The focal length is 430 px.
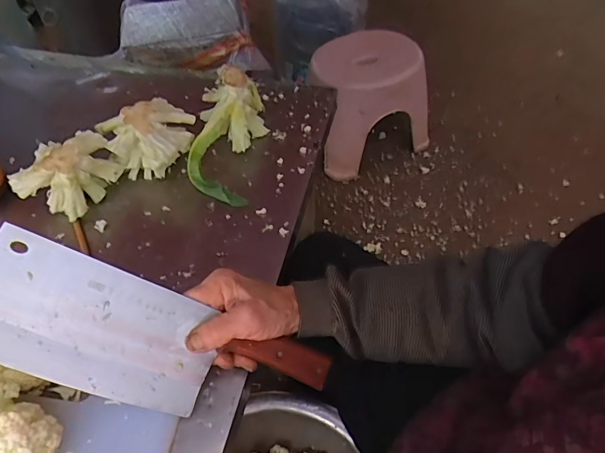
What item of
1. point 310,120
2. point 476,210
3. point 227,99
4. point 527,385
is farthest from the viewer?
point 476,210

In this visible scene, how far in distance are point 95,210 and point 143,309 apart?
24.5 cm

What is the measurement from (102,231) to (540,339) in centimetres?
46.4

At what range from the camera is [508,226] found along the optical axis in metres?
1.153

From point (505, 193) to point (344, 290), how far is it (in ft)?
3.274

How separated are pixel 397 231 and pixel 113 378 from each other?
2.983 ft

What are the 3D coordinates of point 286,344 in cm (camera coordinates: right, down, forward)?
(-1.4, 10.6, 38.7)

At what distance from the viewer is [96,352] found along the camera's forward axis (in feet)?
1.101

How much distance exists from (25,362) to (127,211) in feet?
0.822

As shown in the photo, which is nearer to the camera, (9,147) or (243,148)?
(243,148)

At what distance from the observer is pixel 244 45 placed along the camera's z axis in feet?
4.065

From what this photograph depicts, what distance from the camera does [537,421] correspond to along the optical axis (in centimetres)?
26.5

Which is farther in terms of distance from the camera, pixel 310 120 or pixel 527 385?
pixel 310 120

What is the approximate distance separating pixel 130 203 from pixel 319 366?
12.48 inches

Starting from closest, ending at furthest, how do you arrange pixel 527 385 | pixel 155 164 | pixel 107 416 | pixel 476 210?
pixel 527 385 → pixel 107 416 → pixel 155 164 → pixel 476 210

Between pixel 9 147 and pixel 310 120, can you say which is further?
pixel 9 147

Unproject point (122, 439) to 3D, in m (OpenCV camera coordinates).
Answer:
(-0.149, 0.175, 0.355)

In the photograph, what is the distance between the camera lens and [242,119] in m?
0.571

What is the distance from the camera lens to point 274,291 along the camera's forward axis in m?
0.384

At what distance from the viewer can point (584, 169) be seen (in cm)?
123.6

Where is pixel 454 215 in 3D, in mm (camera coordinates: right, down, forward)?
(421, -30, 1194)

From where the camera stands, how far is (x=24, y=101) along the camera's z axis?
0.814 meters

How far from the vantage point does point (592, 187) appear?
121.5 centimetres
